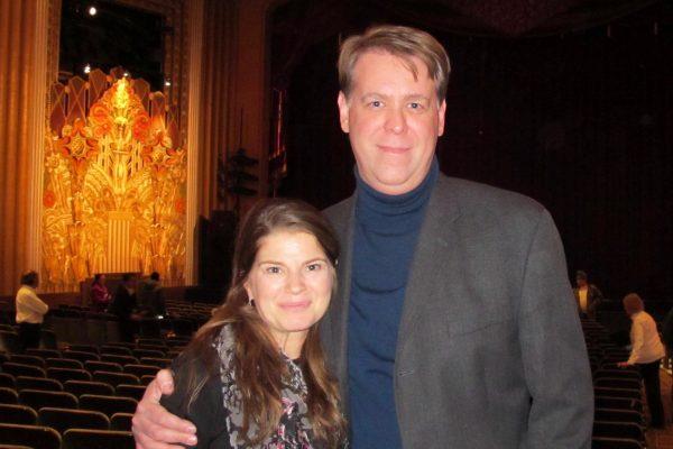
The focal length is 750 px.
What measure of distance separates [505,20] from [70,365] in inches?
473

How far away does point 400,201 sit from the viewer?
75.4 inches

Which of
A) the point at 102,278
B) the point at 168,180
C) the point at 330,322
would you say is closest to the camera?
the point at 330,322

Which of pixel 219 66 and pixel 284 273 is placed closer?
pixel 284 273

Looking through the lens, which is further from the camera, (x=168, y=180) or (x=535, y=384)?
(x=168, y=180)

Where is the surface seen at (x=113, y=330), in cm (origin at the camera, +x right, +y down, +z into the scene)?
(-317, 151, 1067)

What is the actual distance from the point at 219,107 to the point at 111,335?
808 cm

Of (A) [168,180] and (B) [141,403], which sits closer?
(B) [141,403]

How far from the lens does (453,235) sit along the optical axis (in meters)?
1.81

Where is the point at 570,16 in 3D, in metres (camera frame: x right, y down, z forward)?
(4.75, -4.23, 15.24)

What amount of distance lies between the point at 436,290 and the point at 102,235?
14.6 m

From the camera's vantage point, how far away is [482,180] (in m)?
19.8

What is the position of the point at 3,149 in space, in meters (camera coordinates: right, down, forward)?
(-5.87, -1.32, 13.23)

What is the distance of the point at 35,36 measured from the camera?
13859mm

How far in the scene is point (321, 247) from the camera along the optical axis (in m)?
1.91

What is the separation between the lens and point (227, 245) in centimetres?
1622

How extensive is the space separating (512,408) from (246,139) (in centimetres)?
1634

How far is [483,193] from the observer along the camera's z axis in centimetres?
185

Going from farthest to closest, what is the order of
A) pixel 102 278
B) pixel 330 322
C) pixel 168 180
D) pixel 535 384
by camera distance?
pixel 168 180 > pixel 102 278 > pixel 330 322 > pixel 535 384

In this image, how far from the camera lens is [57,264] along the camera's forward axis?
14.3m

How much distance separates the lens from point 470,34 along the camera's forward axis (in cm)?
1619

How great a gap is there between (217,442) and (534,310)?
30.8 inches

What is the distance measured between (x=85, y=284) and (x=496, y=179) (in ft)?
35.4
